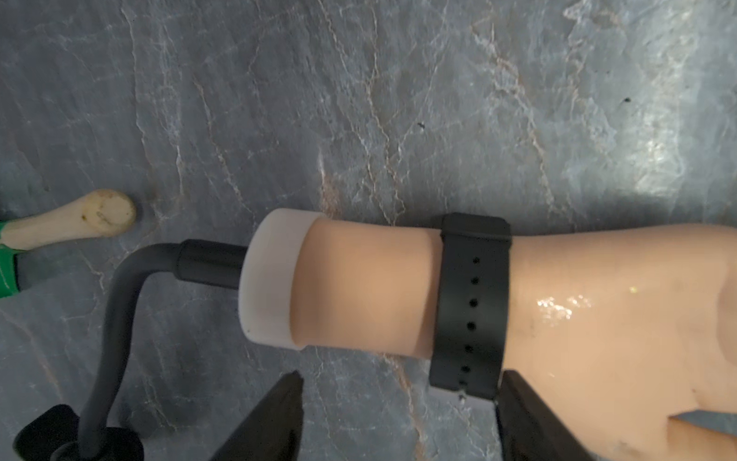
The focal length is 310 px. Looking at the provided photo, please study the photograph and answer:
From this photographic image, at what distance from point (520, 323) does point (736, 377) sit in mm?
70

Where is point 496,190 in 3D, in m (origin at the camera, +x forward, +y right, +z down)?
(0.128, 0.055, -0.016)

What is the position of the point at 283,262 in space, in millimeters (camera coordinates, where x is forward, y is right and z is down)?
(115, -29, 10)

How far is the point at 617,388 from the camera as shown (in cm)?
10.2

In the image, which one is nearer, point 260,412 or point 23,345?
point 260,412

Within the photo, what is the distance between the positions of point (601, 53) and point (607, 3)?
0.050 ft

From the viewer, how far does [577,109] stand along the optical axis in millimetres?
111

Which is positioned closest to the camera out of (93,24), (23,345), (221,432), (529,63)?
(529,63)

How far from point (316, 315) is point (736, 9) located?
0.172 m

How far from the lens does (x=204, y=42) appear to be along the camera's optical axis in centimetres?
14.8

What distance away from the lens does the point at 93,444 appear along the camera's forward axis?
198 mm

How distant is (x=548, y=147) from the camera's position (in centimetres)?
11.8

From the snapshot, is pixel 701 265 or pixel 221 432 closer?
pixel 701 265

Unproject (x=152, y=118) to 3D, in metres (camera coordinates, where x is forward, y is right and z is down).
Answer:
(0.169, -0.110, -0.054)

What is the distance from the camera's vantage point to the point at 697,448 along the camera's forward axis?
0.105 m

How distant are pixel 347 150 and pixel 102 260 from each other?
173 millimetres

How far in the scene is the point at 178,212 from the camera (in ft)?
0.593

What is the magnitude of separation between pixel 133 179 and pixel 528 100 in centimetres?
20.4

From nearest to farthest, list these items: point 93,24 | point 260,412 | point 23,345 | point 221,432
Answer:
point 260,412
point 93,24
point 221,432
point 23,345

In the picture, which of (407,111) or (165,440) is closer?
(407,111)

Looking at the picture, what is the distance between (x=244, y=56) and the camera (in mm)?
145

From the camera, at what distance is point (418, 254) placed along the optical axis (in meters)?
0.110

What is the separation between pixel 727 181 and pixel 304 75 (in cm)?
17.1
